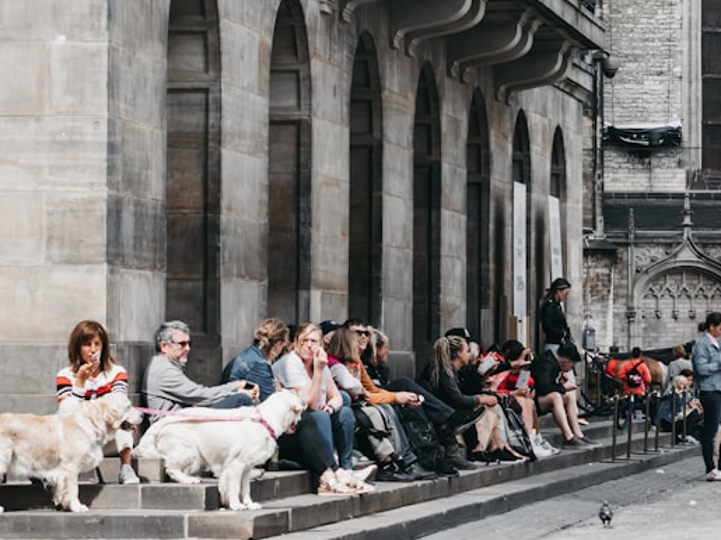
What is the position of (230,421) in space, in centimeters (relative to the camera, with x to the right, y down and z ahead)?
(-75, 87, 1357)

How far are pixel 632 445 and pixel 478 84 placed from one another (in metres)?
4.52

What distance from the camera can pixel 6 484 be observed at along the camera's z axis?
1359 cm

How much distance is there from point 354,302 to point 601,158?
32195 mm

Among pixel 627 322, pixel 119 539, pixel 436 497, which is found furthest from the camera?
pixel 627 322

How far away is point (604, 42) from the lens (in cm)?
2642

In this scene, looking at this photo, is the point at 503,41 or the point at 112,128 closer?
the point at 112,128

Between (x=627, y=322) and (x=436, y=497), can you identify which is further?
(x=627, y=322)

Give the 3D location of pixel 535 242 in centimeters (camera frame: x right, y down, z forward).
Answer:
(217, -34, 2912)

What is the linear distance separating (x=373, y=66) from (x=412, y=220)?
2.12 meters

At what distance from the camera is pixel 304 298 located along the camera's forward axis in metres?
18.9

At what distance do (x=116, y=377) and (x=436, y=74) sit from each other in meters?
10.2

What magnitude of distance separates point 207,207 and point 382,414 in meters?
1.98

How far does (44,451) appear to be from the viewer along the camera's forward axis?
13095 millimetres

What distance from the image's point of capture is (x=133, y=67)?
49.0 feet

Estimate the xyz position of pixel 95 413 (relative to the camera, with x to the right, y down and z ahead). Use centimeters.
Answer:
(-148, 80, 1327)

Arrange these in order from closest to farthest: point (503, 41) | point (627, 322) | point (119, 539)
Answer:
point (119, 539) → point (503, 41) → point (627, 322)

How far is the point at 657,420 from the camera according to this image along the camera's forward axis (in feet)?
87.8

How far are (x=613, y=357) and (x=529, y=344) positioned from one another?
6.76ft

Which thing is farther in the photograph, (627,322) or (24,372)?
(627,322)

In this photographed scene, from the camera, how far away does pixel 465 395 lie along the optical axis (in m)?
19.4

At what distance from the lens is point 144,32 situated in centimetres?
1510

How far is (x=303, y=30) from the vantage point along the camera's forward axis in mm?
18733
